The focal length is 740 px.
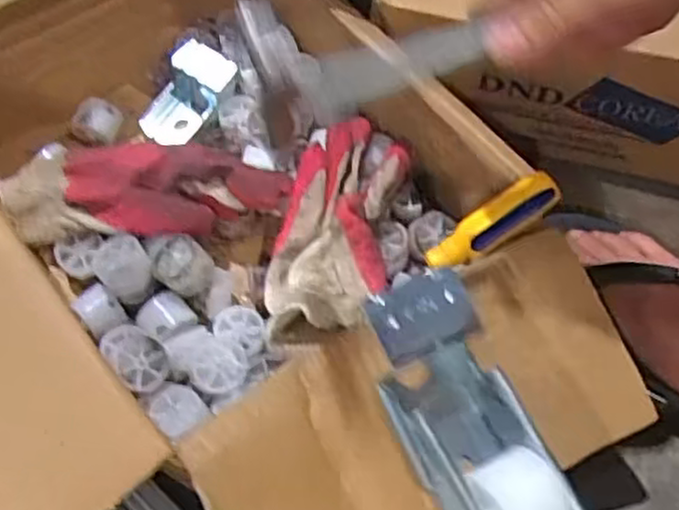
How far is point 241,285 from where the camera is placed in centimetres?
53.9

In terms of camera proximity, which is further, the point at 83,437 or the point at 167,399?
the point at 167,399

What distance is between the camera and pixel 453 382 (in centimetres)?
32.9

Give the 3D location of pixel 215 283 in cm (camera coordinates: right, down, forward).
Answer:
(-8.6, 2.0, 51.0)

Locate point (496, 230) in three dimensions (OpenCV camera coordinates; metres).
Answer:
(0.092, -0.014, 0.435)

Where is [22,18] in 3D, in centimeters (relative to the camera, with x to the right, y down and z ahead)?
(-22.8, -17.0, 51.9)

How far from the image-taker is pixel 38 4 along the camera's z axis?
0.516 m

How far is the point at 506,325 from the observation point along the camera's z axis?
0.437 metres

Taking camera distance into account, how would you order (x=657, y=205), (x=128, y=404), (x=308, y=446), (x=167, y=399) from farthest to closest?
(x=657, y=205), (x=167, y=399), (x=308, y=446), (x=128, y=404)

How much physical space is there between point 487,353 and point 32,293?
26.0cm

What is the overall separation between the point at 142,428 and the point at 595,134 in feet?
1.239

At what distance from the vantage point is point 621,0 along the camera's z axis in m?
0.312

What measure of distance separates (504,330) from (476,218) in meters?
0.068

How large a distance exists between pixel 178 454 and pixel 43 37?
34.2 cm

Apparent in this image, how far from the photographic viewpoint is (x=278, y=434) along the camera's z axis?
1.310 ft

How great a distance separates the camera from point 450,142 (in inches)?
19.51

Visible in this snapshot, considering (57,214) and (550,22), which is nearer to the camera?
(550,22)

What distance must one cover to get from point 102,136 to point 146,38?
0.302ft

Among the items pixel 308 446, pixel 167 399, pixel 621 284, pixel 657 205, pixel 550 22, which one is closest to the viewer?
pixel 550 22

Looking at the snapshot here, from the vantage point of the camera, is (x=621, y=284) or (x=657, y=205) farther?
(x=657, y=205)

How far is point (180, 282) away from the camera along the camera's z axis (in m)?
0.495

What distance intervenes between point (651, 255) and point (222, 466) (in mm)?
340

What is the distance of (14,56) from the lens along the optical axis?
0.536 meters
